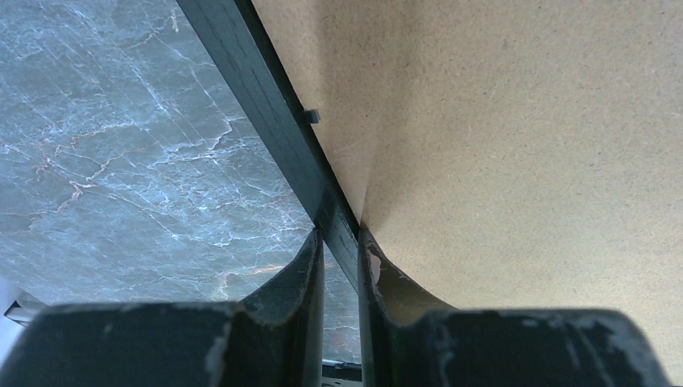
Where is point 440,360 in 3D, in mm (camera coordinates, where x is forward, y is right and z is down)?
(32, 9, 16)

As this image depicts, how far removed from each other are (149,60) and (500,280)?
171 millimetres

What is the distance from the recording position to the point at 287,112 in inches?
4.61

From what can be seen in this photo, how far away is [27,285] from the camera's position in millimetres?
295

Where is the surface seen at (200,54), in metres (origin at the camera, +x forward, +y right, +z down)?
(0.110, -0.047, -0.045)

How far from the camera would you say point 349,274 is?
195mm

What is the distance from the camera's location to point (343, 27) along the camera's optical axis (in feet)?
0.317

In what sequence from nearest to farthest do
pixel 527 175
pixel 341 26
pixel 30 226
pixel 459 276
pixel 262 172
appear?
pixel 341 26, pixel 527 175, pixel 262 172, pixel 459 276, pixel 30 226

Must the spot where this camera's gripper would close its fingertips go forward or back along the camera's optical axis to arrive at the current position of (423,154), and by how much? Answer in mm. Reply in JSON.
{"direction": "back", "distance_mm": 24}

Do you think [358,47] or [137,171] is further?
[137,171]

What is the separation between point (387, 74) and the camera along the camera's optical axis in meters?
0.105

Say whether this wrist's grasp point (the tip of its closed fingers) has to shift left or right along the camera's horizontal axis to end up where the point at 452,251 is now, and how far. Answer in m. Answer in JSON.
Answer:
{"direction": "right", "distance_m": 0.052}

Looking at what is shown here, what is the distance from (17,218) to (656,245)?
328 mm

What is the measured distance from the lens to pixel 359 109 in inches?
4.55

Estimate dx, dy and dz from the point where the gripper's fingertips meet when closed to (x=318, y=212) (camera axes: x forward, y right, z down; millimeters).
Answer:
(7, -11, -11)

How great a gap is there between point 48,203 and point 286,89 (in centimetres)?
17.1

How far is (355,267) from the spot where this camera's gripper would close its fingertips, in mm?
45

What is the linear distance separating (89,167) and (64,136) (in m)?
0.018

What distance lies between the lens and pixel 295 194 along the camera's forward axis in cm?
15.3

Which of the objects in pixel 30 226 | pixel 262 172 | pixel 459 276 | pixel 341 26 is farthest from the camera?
pixel 30 226

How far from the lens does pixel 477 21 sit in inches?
3.56

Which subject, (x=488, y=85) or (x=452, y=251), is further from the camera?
(x=452, y=251)

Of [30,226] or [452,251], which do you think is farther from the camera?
[30,226]

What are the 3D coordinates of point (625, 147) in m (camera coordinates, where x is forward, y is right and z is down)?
(0.110, 0.089, -0.015)

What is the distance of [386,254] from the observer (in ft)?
0.576

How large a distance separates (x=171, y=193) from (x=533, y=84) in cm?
15.7

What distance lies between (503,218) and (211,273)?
0.177m
